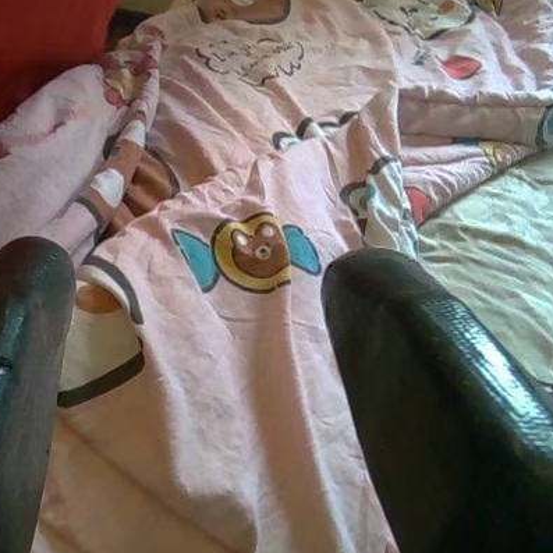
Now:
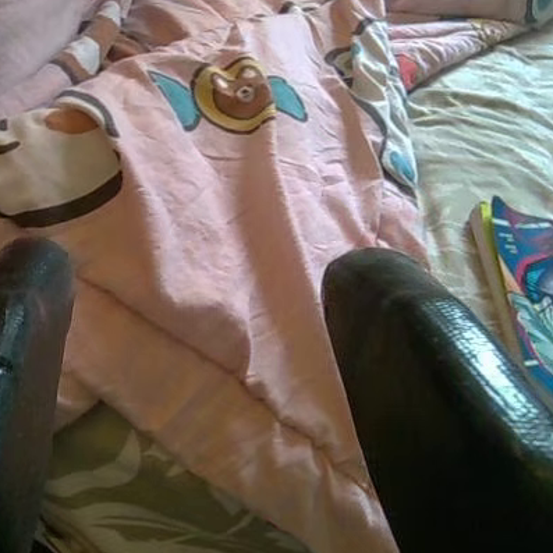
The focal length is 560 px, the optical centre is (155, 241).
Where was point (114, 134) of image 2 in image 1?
[139, 320]
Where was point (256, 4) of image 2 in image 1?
[277, 120]
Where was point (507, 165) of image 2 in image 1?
[512, 313]
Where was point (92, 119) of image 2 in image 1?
[117, 300]
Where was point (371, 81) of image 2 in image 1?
[384, 228]
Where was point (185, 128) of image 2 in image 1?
[204, 290]
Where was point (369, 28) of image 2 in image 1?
[385, 169]
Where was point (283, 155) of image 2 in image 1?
[296, 316]
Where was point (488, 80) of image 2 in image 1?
[497, 209]
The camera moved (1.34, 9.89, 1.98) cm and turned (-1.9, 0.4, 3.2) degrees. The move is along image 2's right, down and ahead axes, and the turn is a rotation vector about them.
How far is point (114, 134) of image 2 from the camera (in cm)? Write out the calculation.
Match in image 1: (139, 320)
Lens distortion: small
With the camera's turn undone = (139, 320) rotated by (1.9, -0.4, -3.2) degrees = (139, 302)
Parallax in y = 302 - 134 = 168 px
Pixels from centre = 302 - 241 = 61 px
Depth = (focal length · move down - pixels from centre · move ahead) / parallax = (560 · 9.89 - 61 · 1.98) / 168 = (5538.4 - 120.78) / 168 = 5417.62 / 168 = 32.2 cm
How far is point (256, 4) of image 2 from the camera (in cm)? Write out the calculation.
Match in image 1: (277, 120)
Lens distortion: small
With the camera's turn undone = (277, 120) rotated by (1.9, -0.4, -3.2) degrees = (266, 94)
Parallax in y = 94 - 4 = 90 px
Pixels from centre = 94 - 241 = -147 px
Depth = (focal length · move down - pixels from centre · move ahead) / parallax = (560 · 9.89 - (-147) · 1.98) / 90 = (5538.4 - (-291.06)) / 90 = 5829.46 / 90 = 64.8 cm
